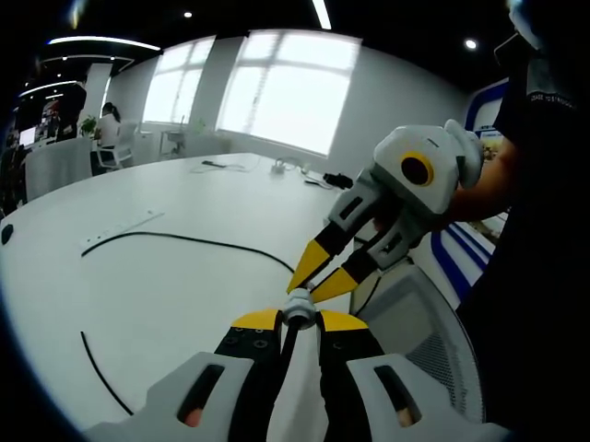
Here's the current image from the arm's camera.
How much distance separates the camera from point (293, 68), in centimetres? Looks like 196.5 centimeters.
Estimate the distance that separates point (443, 323) and the gland at (298, 307). In centimetres, please. That's roughly 24.1 centimeters.
Estimate, in the real 3D scene, the distance from point (293, 68) to point (222, 172). In centimetres, please. Estimated: 199.1 centimeters.
Please report the distance between the lens and the gland at (298, 307). In centimetres, please. Close to 11.0 centimeters.
Can you tell how far point (443, 323) is from the camera, in centimetres? Around 19.2 centimeters.
Distance between point (193, 113) and point (191, 319) please
In centimetres, please. Estimated: 350.1 centimeters.
What distance separates point (350, 69) from the camera, in centimetres? It's roughly 178.0 centimeters from the lens.
